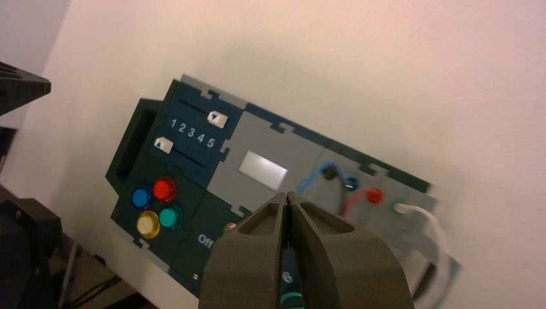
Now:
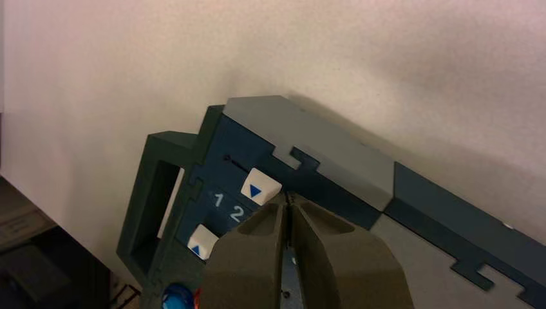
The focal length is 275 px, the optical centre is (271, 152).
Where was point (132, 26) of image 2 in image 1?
[135, 66]
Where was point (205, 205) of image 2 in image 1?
[165, 127]
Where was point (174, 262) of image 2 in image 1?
[144, 168]
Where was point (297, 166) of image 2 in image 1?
[210, 98]
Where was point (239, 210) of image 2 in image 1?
[183, 126]
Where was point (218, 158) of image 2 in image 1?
[175, 101]
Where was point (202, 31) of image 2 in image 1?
[176, 67]
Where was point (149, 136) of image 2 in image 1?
[140, 99]
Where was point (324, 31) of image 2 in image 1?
[237, 63]
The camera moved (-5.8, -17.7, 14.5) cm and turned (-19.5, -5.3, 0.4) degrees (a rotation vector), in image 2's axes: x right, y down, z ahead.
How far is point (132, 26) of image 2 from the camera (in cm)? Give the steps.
Match in image 1: (135, 66)
Lens distortion: small
Corrected for the turn = (135, 66) rotated by (19.5, 5.3, -0.4) degrees = (143, -46)
Disparity in y = -46 - 26 = -72 px
Pixels from centre = -46 - 152 = -198 px
Depth = (focal length × move down - pixels from centre × move ahead) / disparity = (275 × (-17.7) - (-198) × 14.5) / (-72) = (-4867.5 - (-2871)) / (-72) = -1996.5 / (-72) = 27.7 cm
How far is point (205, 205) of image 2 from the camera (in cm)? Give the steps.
Match in image 1: (165, 127)
Lens distortion: small
Corrected for the turn = (165, 127) rotated by (19.5, 5.3, -0.4) degrees = (185, 29)
Disparity in y = 29 - 205 = -176 px
Pixels from centre = 29 - 152 = -123 px
Depth = (focal length × move down - pixels from centre × move ahead) / disparity = (275 × (-17.7) - (-123) × 14.5) / (-176) = (-4867.5 - (-1783.5)) / (-176) = -3084 / (-176) = 17.5 cm
